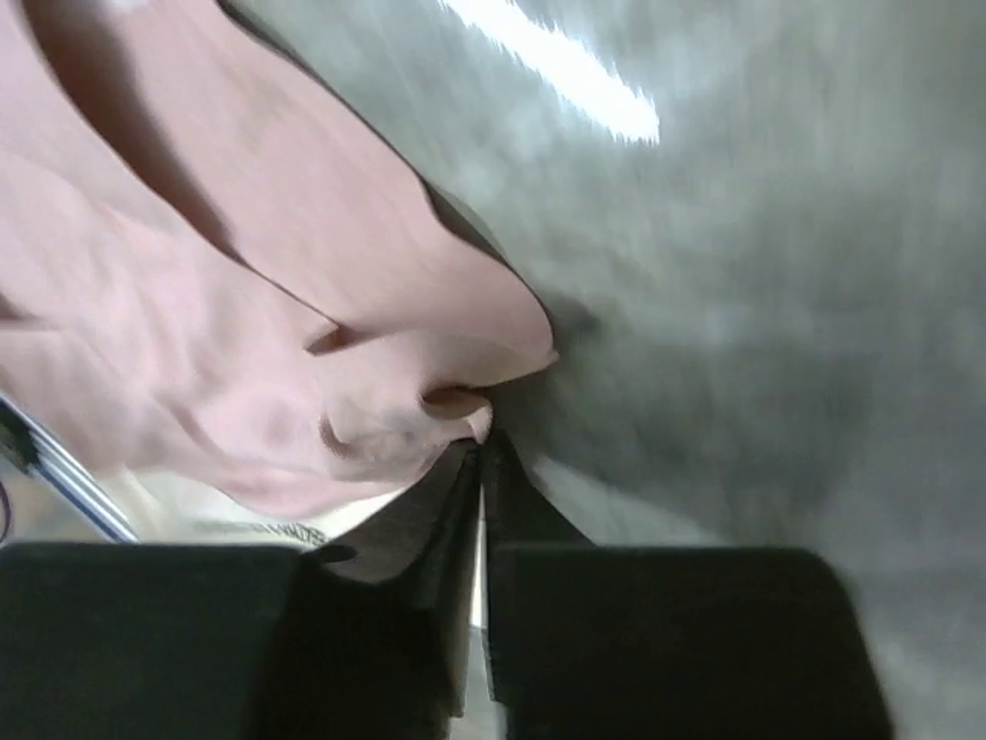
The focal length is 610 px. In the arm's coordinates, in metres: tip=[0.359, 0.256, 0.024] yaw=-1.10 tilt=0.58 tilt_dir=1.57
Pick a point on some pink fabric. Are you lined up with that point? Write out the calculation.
Pink fabric: pixel (231, 309)
Spot straight below the gripper: (503, 419)
Offset right in the image ≈ -0.088 m
Offset up in the image ≈ 0.011 m
Image right, in the arm's axes = (cos(yaw), sin(yaw)) = (cos(-1.10), sin(-1.10)) = (0.454, -0.891)
Image up, in the arm's axes = (-sin(yaw), cos(yaw)) = (0.891, 0.454)
Move = offset right × image right + offset up × image up = -0.088 × (0.454, -0.891) + 0.011 × (0.891, 0.454) = (-0.030, 0.083) m
New position = tip + move = (0.359, 0.256) + (-0.030, 0.083) = (0.329, 0.339) m
Length of the move = √((-0.030)² + 0.083²) = 0.088 m
Lined up (within 0.02 m)? 0.088 ≥ 0.02, so no
